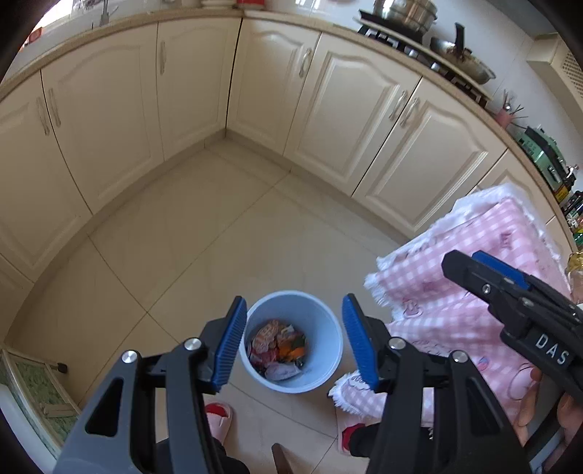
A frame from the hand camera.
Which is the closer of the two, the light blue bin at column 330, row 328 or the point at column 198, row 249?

the light blue bin at column 330, row 328

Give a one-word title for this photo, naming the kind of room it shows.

Kitchen

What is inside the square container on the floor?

It's round; it holds small wrapped-looking items.

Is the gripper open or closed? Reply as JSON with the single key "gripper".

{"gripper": "open"}

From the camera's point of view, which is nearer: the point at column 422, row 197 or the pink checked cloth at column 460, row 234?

the pink checked cloth at column 460, row 234

